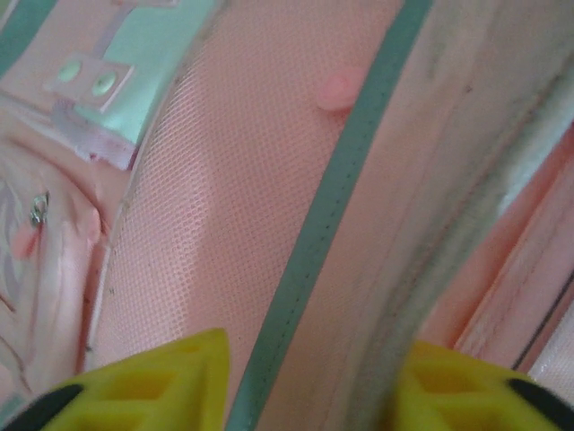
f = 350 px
Operator: What's the camera's distance to the surface at (447, 357)?
(1) 7 cm
(2) 5 cm
Robot: 1
Operator: What's the camera's distance to the surface at (256, 180)?
(1) 11 cm
(2) 3 cm
(3) 2 cm
(4) 6 cm
Robot: 1
Operator: What's the camera's distance to the surface at (213, 151)?
(1) 12 cm
(2) 23 cm
Robot: 1
Operator: What's the camera's distance to the surface at (497, 391)?
(1) 6 cm
(2) 3 cm
(3) 12 cm
(4) 25 cm
Robot: 1
Operator: What's the camera's distance to the surface at (164, 241)?
(1) 12 cm
(2) 8 cm
Robot: 1
Operator: What's the camera's distance to the surface at (292, 209)?
(1) 5 cm
(2) 8 cm
(3) 11 cm
(4) 4 cm
Robot: 3
Operator: Checking: how far is the surface at (213, 151) from the surface at (497, 391)?
(1) 10 cm
(2) 5 cm
Robot: 1
Operator: Estimate the camera's range to the surface at (213, 246).
(1) 7 cm
(2) 12 cm
Robot: 2
